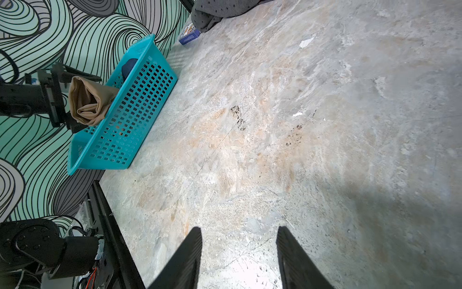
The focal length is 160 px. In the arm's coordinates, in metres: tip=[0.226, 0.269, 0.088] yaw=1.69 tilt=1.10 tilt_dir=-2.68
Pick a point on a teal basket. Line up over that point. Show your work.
Teal basket: pixel (105, 146)
Going straight down, the gripper lands at: (283, 240)
Error right in the image ≈ -0.364 m
Error up in the image ≈ 0.176 m
Image right, in the arm's axes = (cos(yaw), sin(yaw)) = (cos(1.69), sin(1.69)) = (-0.119, 0.993)
Image up, in the arm's axes = (-sin(yaw), cos(yaw)) = (-0.993, -0.119)
Move = error right · image right + error up · image up = -0.364 · (-0.119, 0.993) + 0.176 · (-0.993, -0.119) = (-0.131, -0.382) m
Goal = tip + move = (0.226, 0.269) + (-0.131, -0.382) = (0.095, -0.113) m
Distance to move = √((-0.131)² + (-0.382)²) = 0.404 m
Lined up before moving (within 0.02 m)? 0.404 ≥ 0.02, so no
